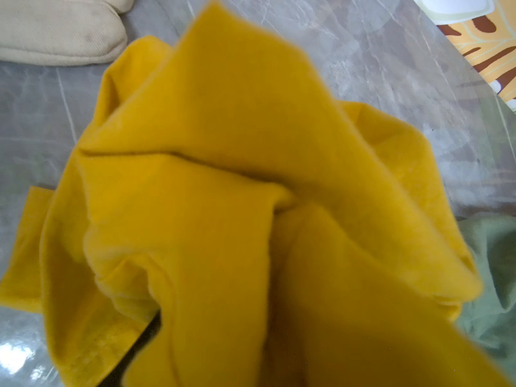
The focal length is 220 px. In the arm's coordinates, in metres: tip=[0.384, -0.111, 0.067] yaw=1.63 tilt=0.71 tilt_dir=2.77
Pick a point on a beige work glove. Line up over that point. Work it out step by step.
Beige work glove: pixel (27, 33)
Spot straight below the gripper: (205, 286)
Offset right in the picture ≈ -0.104 m
Offset up in the picture ≈ 0.134 m
Picture right, in the arm's axes = (cos(yaw), sin(yaw)) = (cos(1.63), sin(1.63)) = (-0.059, 0.998)
Picture up, in the arm's axes = (-sin(yaw), cos(yaw)) = (-0.998, -0.059)
Move = offset right · picture right + offset up · picture up = -0.104 · (-0.059, 0.998) + 0.134 · (-0.998, -0.059) = (-0.128, -0.112) m
Target = tip + move = (0.384, -0.111) + (-0.128, -0.112) = (0.256, -0.223) m
Distance to move = √((-0.128)² + (-0.112)²) = 0.170 m
Already lined up (within 0.02 m)? 0.170 ≥ 0.02, so no
